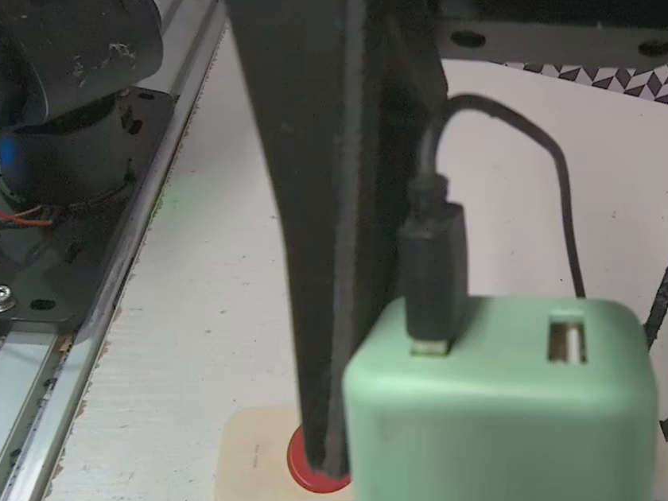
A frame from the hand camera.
[INFO] straight-line distance the black USB plug at pixel (434,266) to the surface at (148,25): 280 mm
[INFO] sensor-to-black USB plug at pixel (434,266) distance: 72 mm
[INFO] greater camera distance (the surface at (126,21), the surface at (335,257)): The surface at (126,21)
[INFO] the surface at (162,421) z-depth: 309 mm
